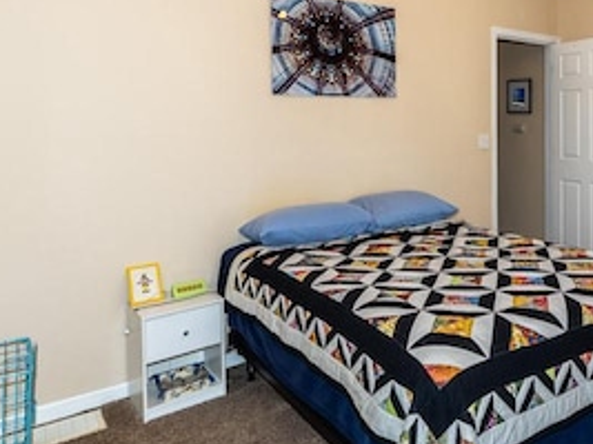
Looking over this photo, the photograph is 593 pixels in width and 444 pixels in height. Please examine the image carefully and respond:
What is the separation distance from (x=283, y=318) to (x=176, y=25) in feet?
5.38

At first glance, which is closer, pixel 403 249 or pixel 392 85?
pixel 403 249

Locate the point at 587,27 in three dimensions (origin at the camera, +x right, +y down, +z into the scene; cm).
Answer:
(232, -157, 441)

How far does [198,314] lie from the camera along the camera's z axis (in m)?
3.14

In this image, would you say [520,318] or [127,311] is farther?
[127,311]

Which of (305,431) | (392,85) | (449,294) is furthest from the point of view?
(392,85)

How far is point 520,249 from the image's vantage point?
2.81 m

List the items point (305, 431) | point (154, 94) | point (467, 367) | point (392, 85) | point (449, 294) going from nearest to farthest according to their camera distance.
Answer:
point (467, 367)
point (449, 294)
point (305, 431)
point (154, 94)
point (392, 85)

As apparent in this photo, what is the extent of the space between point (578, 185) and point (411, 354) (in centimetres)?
334

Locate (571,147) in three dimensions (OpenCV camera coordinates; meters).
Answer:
(2.21, -0.60, 4.50)

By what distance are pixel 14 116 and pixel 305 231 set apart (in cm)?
136

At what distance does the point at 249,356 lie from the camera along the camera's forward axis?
125 inches

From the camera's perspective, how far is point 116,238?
327 centimetres

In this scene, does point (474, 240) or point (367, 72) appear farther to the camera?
point (367, 72)

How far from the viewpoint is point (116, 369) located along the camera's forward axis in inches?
131

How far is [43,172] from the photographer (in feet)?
10.2

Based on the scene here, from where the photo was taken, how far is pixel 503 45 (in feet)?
18.0

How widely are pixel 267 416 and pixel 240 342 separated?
0.41 meters

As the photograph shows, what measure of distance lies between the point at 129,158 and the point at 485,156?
246 cm

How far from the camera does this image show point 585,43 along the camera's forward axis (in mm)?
4250

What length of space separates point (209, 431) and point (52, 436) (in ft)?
2.21

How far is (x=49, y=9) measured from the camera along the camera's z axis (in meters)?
3.03

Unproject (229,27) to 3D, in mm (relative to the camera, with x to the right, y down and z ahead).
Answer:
(-319, -1047, 3416)
